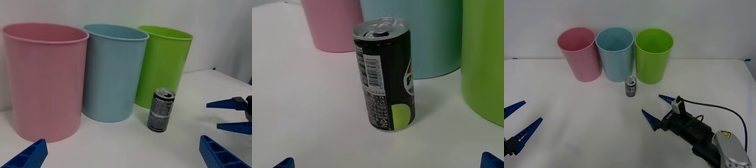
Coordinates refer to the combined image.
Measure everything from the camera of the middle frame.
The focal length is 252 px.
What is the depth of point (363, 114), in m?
0.289
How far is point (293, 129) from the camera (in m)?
0.280
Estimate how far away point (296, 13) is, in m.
0.706
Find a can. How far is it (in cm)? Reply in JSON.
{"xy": [384, 74], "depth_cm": 21.9}
